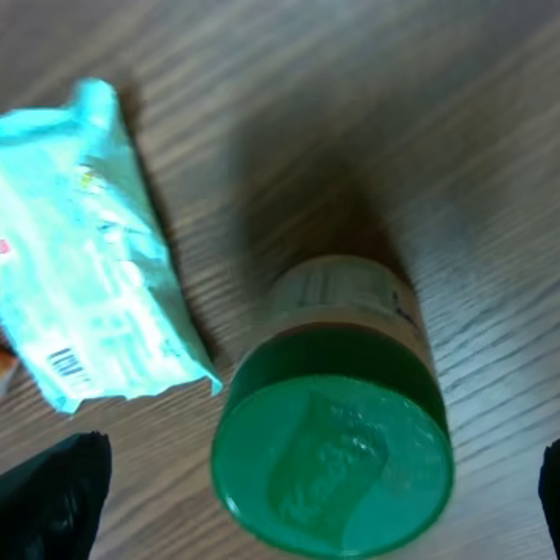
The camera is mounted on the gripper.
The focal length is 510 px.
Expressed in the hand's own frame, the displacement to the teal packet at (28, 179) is 9.7 centimetres left, 3.2 centimetres up and 9.0 centimetres forward.
